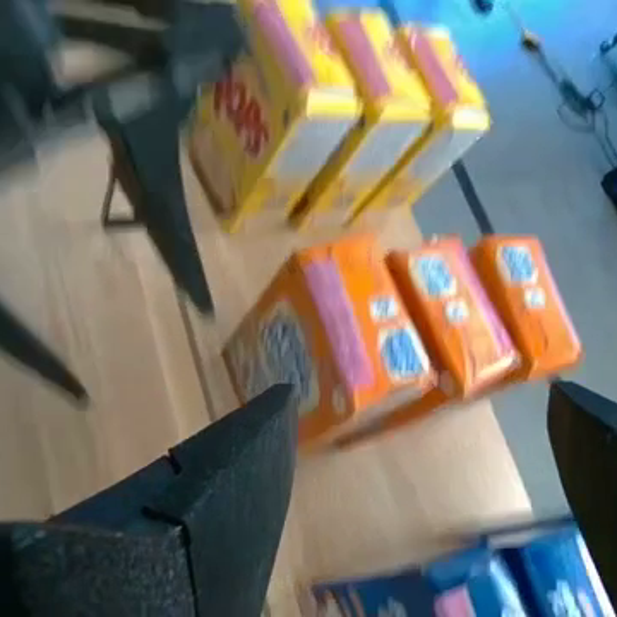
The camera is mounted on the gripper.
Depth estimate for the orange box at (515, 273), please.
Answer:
11.2 inches
